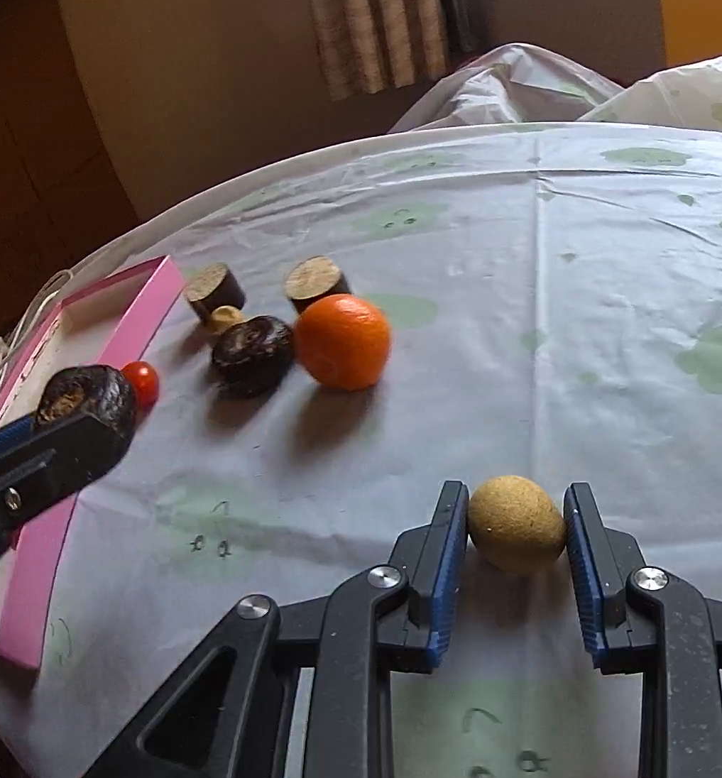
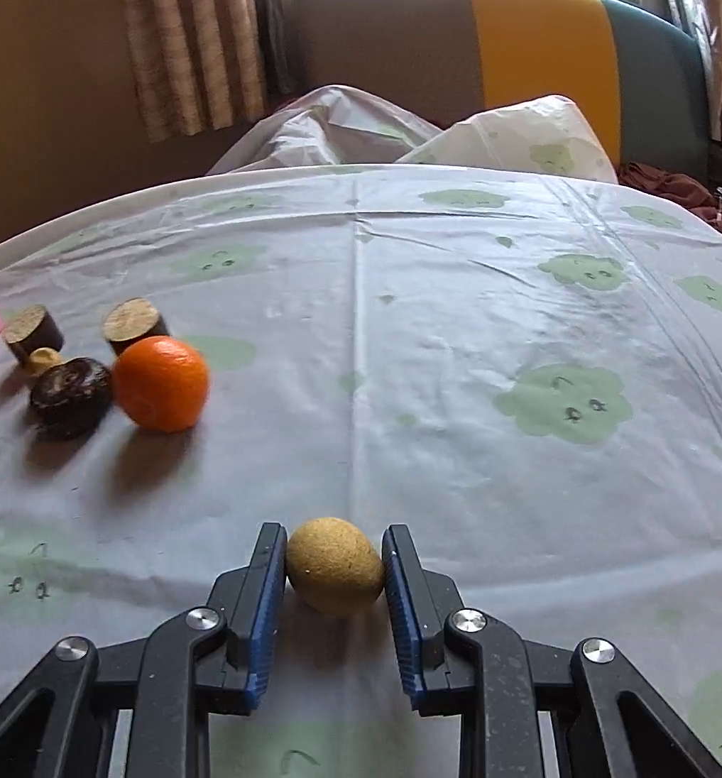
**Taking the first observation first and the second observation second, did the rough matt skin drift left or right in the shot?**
left

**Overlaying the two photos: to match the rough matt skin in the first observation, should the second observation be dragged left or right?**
right

